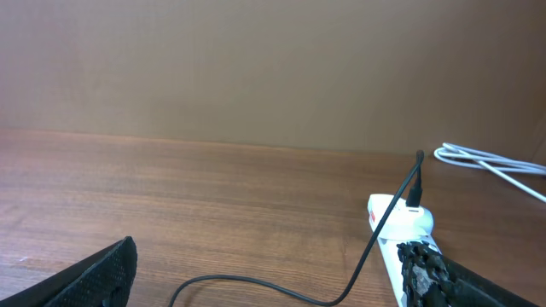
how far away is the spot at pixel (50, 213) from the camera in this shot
39.8cm
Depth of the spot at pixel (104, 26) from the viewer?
57.0cm
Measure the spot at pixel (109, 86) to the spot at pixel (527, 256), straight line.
80.0cm
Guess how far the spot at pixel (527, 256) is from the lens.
35.4cm
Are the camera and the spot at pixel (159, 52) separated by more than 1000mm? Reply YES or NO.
NO
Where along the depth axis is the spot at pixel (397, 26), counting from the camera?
52.0cm
